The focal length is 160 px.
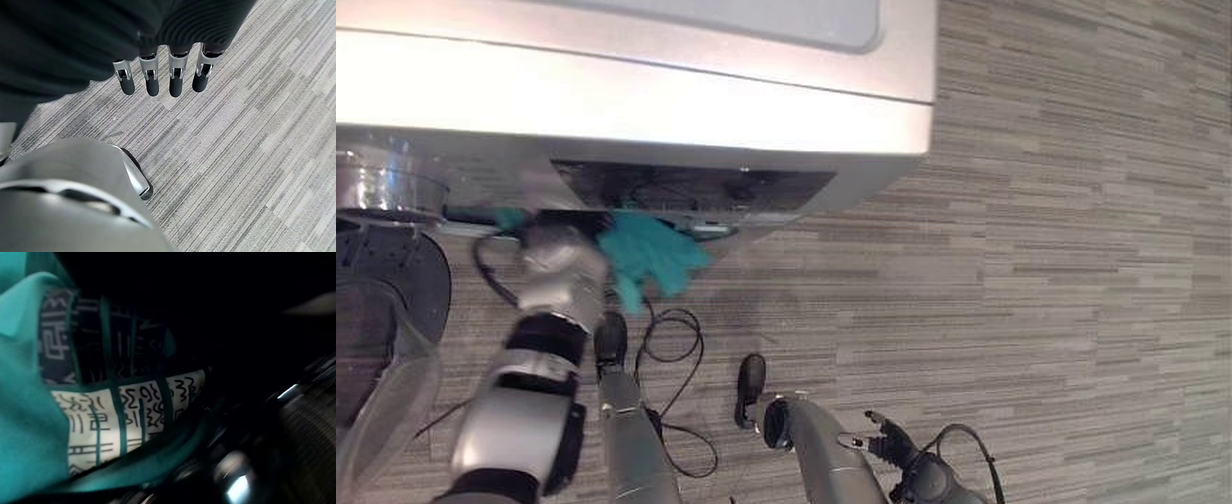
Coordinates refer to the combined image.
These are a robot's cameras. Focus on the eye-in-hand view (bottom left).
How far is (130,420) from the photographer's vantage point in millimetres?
72

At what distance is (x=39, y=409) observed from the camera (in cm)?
6.6

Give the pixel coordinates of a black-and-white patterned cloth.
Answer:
(131, 405)

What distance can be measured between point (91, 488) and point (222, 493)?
0.05 meters

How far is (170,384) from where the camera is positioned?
0.216 ft

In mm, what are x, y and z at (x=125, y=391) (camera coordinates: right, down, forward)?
(-20, 2, 70)

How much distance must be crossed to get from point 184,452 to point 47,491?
0.06 metres

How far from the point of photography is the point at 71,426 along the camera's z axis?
2.63 inches

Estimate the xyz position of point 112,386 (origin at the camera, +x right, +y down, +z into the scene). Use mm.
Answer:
(-25, 0, 70)

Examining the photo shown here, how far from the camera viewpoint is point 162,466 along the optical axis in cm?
6.2

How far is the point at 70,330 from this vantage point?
5.8 cm

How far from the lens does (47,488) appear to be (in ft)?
0.21

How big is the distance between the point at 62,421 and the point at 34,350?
0.03 meters

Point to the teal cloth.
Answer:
[27, 409]

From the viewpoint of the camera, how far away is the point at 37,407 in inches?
2.58

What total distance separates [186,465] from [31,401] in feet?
0.21
